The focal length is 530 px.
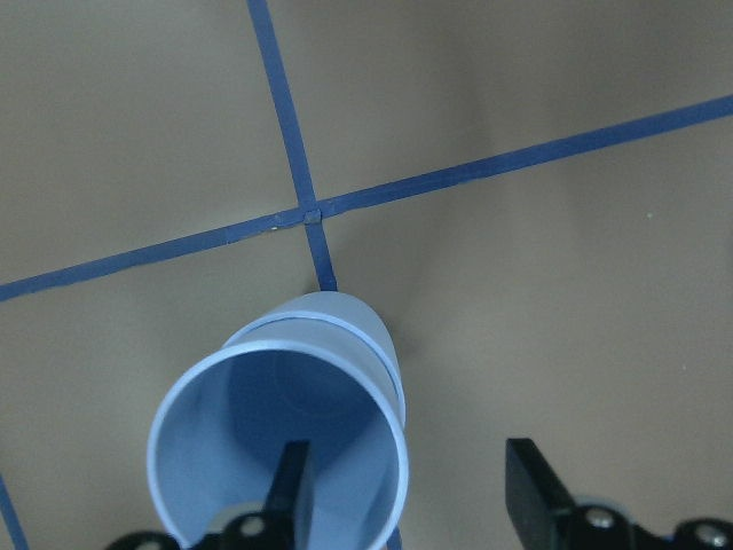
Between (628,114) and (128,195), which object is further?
(128,195)

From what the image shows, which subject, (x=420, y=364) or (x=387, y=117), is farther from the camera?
(x=420, y=364)

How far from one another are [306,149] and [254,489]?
173mm

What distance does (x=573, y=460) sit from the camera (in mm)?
306

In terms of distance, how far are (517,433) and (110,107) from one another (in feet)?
0.960

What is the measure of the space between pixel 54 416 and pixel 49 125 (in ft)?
0.570

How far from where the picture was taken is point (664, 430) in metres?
0.300

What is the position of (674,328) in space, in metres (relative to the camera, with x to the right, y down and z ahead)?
(0.167, 0.029, 0.290)

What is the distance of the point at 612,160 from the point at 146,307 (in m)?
0.271

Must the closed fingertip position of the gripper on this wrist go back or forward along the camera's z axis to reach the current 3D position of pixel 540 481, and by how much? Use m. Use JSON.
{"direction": "back", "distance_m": 0.033}

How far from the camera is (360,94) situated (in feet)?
0.928

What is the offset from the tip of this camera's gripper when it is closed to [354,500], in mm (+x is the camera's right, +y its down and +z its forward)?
(-17, 27, 41)

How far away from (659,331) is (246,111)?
0.836 feet

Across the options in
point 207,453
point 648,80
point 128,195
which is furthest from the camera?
point 128,195

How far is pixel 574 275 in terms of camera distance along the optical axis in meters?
0.290

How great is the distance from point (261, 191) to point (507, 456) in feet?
0.660

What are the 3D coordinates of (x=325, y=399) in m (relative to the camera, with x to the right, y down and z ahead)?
(-0.024, 0.069, 0.296)

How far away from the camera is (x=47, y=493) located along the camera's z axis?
33.5 centimetres

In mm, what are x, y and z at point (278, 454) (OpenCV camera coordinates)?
(-41, 81, 240)

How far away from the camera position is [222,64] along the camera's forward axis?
285mm

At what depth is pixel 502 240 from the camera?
0.950ft

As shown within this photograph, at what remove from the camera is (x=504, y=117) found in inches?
11.00

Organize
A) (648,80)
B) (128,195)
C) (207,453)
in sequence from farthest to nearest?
(128,195) > (648,80) > (207,453)

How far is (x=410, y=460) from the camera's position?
31.4 centimetres

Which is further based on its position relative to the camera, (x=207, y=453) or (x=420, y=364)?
(x=420, y=364)

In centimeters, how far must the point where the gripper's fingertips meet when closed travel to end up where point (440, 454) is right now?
16.2

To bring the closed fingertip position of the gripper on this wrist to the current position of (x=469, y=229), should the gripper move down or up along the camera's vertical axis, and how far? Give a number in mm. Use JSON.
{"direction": "up", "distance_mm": 82}
